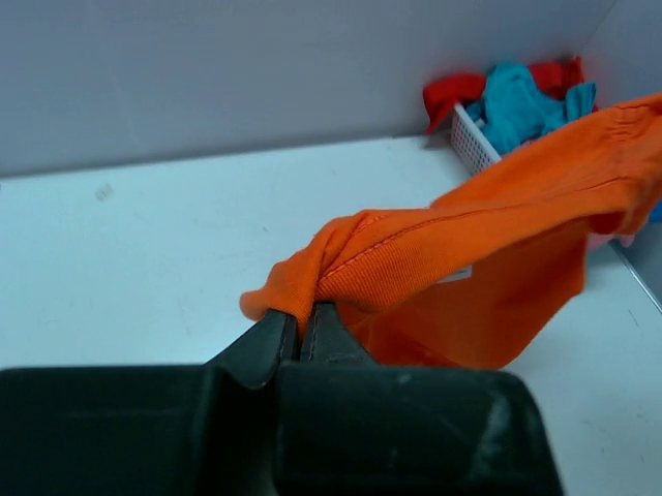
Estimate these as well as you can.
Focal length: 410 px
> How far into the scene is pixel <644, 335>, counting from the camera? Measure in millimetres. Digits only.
622
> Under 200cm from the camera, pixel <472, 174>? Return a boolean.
true
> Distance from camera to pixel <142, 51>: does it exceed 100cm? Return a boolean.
false
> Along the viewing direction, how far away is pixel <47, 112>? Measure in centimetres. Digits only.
57.1
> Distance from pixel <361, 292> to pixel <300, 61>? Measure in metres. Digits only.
0.577
